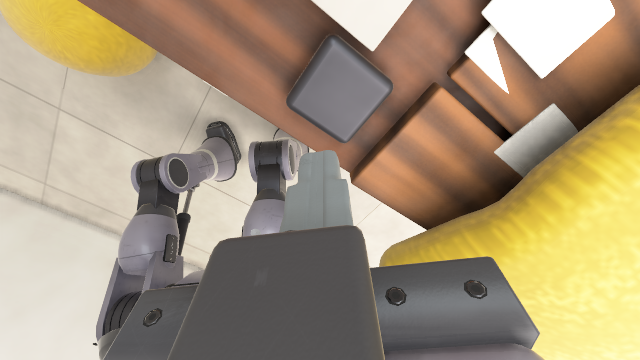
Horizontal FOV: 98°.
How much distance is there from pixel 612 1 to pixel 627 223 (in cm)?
16.8

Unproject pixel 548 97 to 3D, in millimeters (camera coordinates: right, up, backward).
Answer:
(209, 75, -255)

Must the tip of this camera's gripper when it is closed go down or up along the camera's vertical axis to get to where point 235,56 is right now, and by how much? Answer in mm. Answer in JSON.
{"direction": "up", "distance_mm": 109}

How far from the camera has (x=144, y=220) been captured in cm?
64.9

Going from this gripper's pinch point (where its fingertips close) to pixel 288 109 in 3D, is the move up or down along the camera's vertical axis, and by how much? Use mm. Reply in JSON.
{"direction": "up", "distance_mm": 67}

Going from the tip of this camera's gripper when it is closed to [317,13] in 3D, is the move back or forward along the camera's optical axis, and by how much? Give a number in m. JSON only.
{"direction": "forward", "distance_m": 0.076}

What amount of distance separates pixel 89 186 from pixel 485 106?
1.63 meters

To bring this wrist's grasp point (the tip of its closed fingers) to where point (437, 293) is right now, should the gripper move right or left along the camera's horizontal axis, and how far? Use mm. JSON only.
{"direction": "right", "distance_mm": 26}

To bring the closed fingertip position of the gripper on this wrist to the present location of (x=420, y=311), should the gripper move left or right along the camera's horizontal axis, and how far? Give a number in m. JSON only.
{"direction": "right", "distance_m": 0.021}

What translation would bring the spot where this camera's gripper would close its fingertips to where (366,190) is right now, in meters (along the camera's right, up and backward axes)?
(0.051, -0.016, -0.154)

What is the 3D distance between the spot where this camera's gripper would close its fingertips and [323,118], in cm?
11.5

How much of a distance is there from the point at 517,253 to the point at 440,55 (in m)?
0.19

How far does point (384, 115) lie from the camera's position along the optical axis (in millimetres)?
285

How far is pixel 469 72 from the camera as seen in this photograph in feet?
0.81

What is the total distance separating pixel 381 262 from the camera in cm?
33.8

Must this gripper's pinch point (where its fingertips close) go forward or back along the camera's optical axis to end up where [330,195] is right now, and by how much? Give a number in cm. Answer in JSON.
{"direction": "back", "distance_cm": 4.3}

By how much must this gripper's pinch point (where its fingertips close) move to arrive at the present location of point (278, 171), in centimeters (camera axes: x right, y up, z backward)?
(-10.1, 1.6, -51.4)

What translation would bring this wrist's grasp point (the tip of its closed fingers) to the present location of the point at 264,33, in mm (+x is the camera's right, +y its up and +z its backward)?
(-50, 124, -85)

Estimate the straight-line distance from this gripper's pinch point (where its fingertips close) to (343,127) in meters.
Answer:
0.12

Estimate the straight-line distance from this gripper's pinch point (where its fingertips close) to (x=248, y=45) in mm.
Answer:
161
